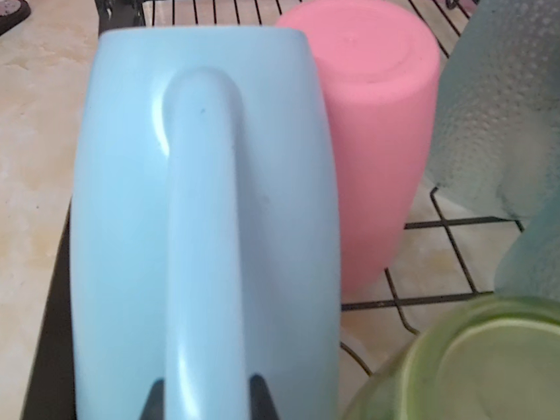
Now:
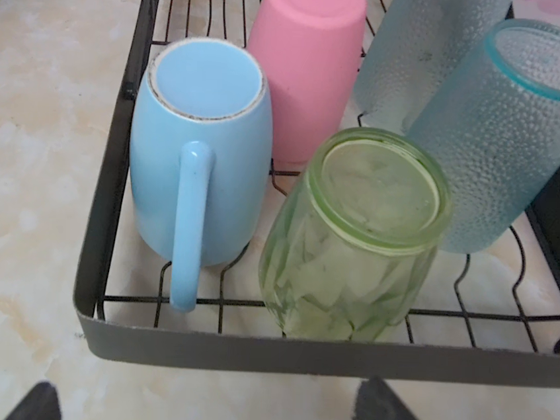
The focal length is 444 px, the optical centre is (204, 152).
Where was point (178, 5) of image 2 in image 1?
hidden
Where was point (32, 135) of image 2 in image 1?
out of view
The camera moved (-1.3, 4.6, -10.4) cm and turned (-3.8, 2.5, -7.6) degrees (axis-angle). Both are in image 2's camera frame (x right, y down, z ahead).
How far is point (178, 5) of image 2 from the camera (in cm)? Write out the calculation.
Same point in image 1: hidden, so can't triangulate
Depth by eye ≈ 44.7 cm
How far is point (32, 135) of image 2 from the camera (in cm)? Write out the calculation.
Same point in image 1: out of view, so can't triangulate
Depth by eye ≈ 35.2 cm
